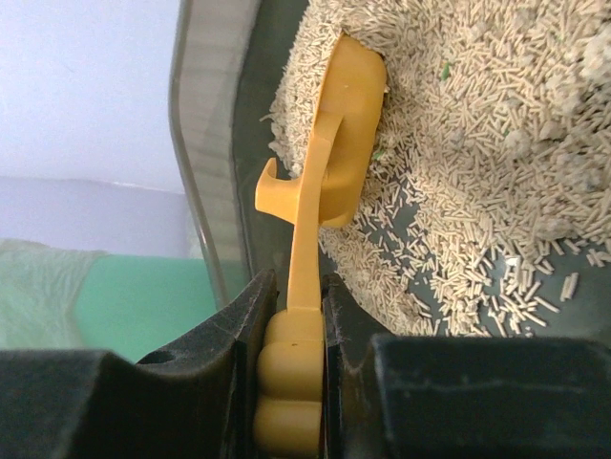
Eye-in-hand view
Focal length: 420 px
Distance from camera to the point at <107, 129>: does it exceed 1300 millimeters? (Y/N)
N

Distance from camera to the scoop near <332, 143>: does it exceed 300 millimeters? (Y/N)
N

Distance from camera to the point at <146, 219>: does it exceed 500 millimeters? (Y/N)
Y

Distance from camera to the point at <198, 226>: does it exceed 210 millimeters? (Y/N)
Y

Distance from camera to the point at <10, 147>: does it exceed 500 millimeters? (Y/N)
Y

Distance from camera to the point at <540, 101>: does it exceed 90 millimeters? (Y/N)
Y

